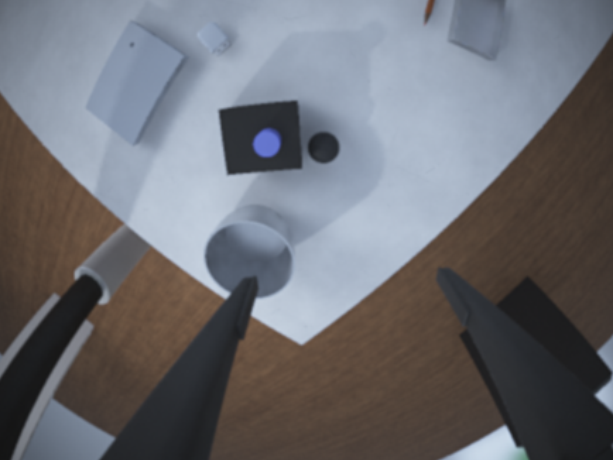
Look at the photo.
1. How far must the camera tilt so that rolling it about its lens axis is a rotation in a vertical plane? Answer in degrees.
63 deg
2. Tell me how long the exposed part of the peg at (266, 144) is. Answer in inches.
1.0 in
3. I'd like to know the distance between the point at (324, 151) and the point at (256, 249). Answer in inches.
7.1 in
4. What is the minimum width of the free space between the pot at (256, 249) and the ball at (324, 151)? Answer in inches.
3.4 in
